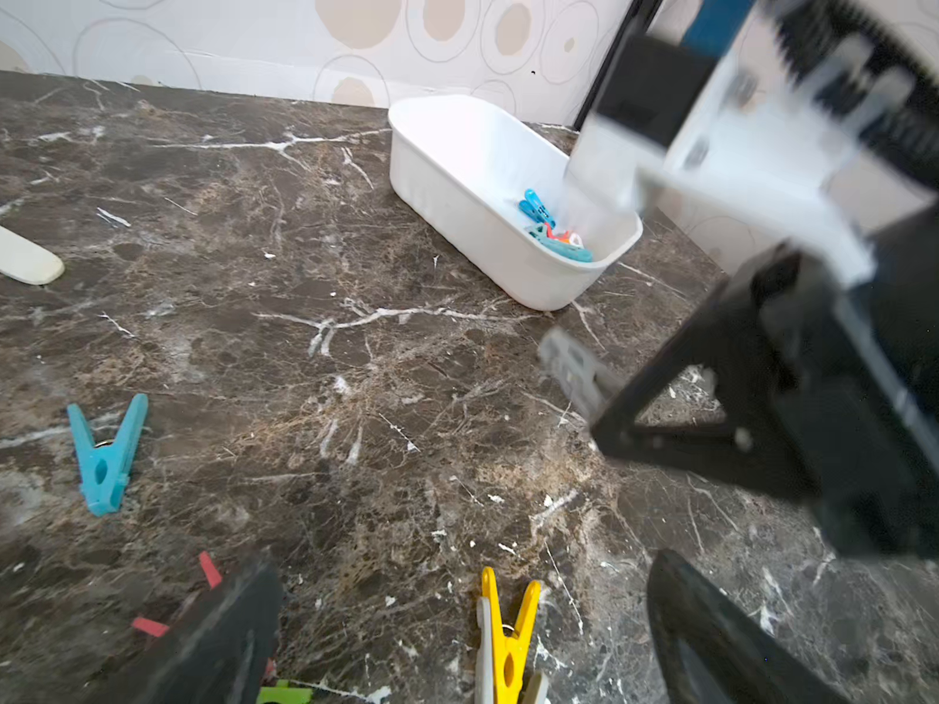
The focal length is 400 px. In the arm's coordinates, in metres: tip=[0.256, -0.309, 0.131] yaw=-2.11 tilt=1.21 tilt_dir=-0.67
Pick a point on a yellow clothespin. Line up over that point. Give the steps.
Yellow clothespin: at (505, 634)
Spot straight below the gripper: (376, 645)
Error right in the image ≈ 0.066 m
Error up in the image ≈ 0.005 m
Image right, in the arm's axes = (cos(yaw), sin(yaw)) = (cos(-2.11), sin(-2.11)) = (-0.513, -0.858)
Image up, in the arm's axes = (-sin(yaw), cos(yaw)) = (0.858, -0.513)
Move = error right · image right + error up · image up = 0.066 · (-0.513, -0.858) + 0.005 · (0.858, -0.513) = (-0.030, -0.059) m
Goal = tip + move = (0.256, -0.309) + (-0.030, -0.059) = (0.226, -0.368) m
Distance to move = √((-0.030)² + (-0.059)²) = 0.066 m
Lined up to begin with (within 0.02 m)? 0.066 ≥ 0.02, so no
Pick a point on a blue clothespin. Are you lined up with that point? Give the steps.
Blue clothespin: at (106, 453)
Spot straight below the gripper: (376, 645)
Error right in the image ≈ -0.137 m
Error up in the image ≈ 0.062 m
Image right, in the arm's axes = (cos(yaw), sin(yaw)) = (cos(-2.11), sin(-2.11)) = (-0.513, -0.858)
Image up, in the arm's axes = (-sin(yaw), cos(yaw)) = (0.858, -0.513)
Move = error right · image right + error up · image up = -0.137 · (-0.513, -0.858) + 0.062 · (0.858, -0.513) = (0.123, 0.086) m
Goal = tip + move = (0.256, -0.309) + (0.123, 0.086) = (0.379, -0.223) m
Distance to move = √(0.123² + 0.086²) = 0.150 m
Lined up (within 0.02 m)? 0.150 ≥ 0.02, so no
